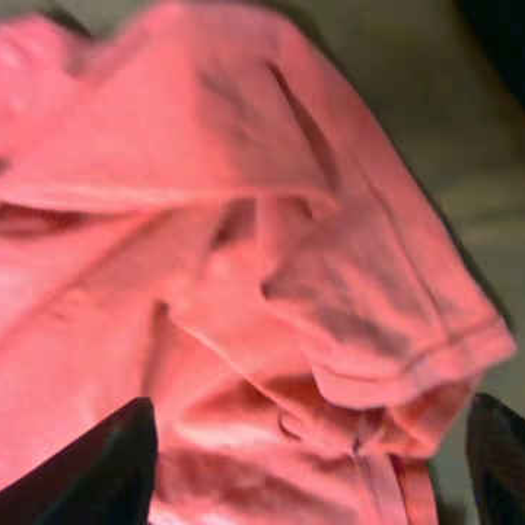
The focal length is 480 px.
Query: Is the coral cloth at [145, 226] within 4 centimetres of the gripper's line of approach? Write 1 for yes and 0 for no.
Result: 0
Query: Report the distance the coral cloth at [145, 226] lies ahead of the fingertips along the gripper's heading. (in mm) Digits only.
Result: 115
